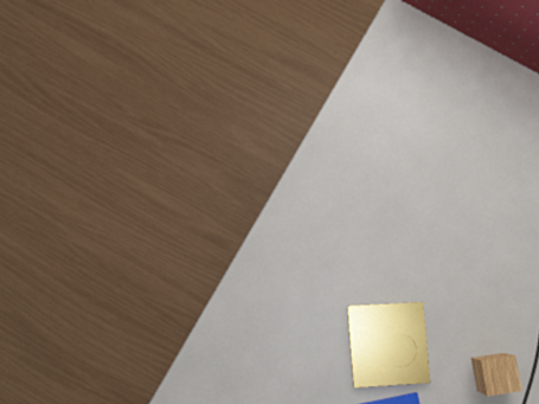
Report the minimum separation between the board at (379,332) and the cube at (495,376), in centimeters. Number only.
6.2
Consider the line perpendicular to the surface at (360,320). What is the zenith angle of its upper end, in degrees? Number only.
0
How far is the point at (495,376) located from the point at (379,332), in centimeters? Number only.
16.2
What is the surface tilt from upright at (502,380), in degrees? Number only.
90
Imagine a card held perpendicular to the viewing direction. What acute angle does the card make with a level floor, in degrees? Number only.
10
